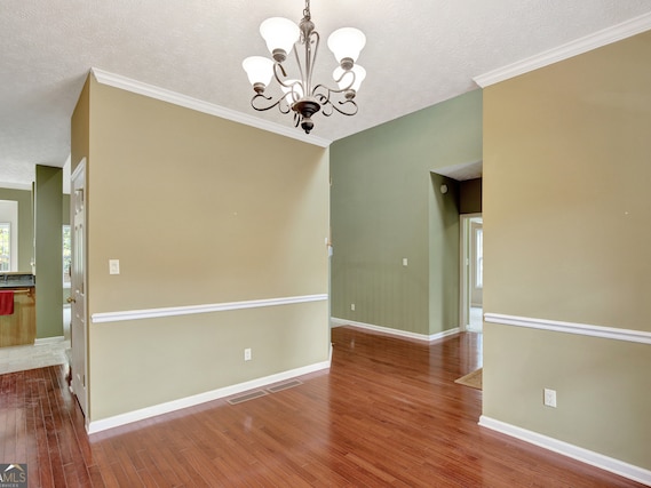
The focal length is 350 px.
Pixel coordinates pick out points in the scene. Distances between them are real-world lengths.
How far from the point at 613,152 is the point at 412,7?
1.59m

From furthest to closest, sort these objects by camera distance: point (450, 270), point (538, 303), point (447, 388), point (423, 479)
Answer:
point (450, 270) → point (447, 388) → point (538, 303) → point (423, 479)

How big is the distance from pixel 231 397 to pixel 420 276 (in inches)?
140

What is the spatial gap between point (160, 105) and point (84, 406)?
266 centimetres

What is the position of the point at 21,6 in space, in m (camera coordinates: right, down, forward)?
(-1.72, -1.34, 1.93)

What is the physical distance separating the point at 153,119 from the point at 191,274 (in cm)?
139

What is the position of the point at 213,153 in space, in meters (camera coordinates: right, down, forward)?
(-1.08, -0.87, 3.32)

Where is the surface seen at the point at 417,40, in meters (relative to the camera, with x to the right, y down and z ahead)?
(0.60, -1.34, 2.30)

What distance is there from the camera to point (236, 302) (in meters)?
3.46

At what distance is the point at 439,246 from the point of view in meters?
5.78

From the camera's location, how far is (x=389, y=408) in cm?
315

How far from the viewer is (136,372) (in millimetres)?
2847

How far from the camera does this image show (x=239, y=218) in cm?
350

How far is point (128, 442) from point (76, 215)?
2073 mm

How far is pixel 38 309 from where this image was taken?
5162mm

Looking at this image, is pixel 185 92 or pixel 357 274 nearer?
pixel 185 92

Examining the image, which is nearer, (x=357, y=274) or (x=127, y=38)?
(x=127, y=38)

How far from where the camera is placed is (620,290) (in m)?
2.25

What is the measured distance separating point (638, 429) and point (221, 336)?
317 cm

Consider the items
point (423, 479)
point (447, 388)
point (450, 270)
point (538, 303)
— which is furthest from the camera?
point (450, 270)

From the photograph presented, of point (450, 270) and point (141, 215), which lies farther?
point (450, 270)

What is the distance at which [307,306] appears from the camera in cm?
409

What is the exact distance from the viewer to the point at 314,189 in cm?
417
